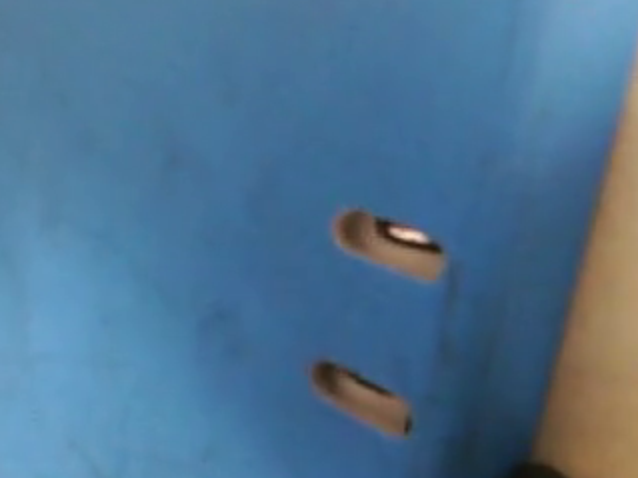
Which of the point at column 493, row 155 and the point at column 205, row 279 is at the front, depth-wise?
the point at column 493, row 155
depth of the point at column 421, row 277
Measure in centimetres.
10.7 cm
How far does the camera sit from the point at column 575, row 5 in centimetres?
9.7 cm
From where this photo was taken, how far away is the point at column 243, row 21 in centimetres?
11.6 cm
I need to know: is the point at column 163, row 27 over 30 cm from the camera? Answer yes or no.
no
